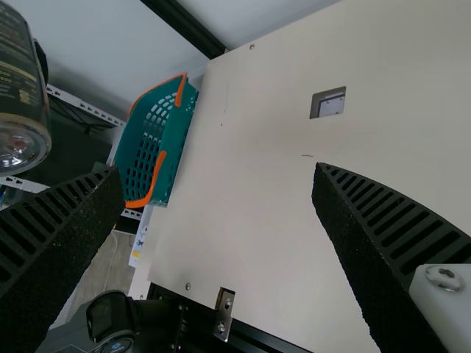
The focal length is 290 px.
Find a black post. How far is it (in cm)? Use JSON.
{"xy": [185, 26], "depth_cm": 71.2}
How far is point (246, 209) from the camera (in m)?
0.538
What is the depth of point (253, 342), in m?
0.447
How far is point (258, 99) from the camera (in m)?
0.616
